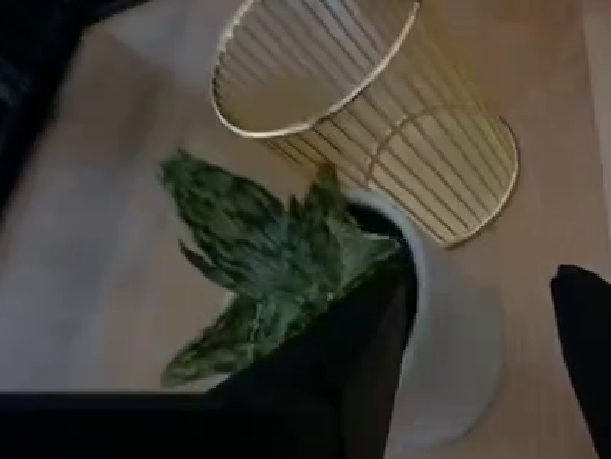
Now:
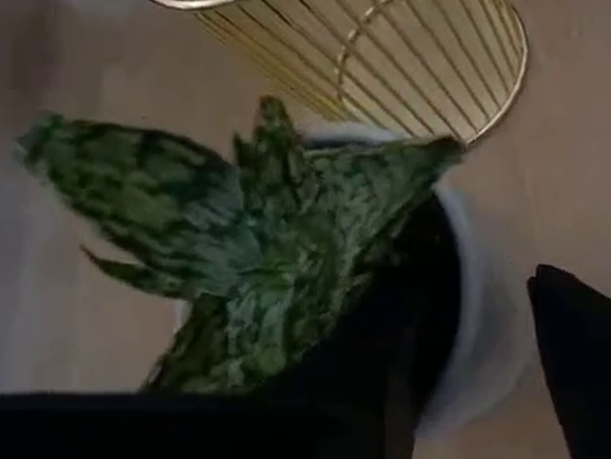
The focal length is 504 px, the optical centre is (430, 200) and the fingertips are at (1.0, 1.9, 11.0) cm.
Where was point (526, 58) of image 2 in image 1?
[517, 171]
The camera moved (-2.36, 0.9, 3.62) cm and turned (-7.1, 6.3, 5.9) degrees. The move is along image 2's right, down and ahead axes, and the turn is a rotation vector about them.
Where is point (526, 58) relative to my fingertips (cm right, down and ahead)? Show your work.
In image 1: (517, 171)
Lens distortion: small
With the camera's turn undone = (517, 171) rotated by (7.1, -6.3, -5.9) degrees = (455, 102)
Shift in x = 455 - 526 = -71 px
Pixels from centre = 455 - 430 = 25 px
Depth = (focal length * move right - pixels from centre * move ahead) / shift = (504 * (-2.36) - 25 * 3.62) / (-71) = (-1189.44 - 90.5) / (-71) = -1279.94 / (-71) = 18.0 cm
Right of the camera = (x - centre x) * depth / focal length = (526 - 430) * 18.0 / 504 = 3.4 cm
Down from the camera = (y - centre y) * depth / focal length = (58 - 200) * 18.0 / 504 = -5.1 cm
Offset = (right, down, depth) - fingertips = (3.4, -5.1, 18.0) - (1.0, 1.9, 11.0) = (2.4, -7.0, 7.0) cm
Between the fingers? no
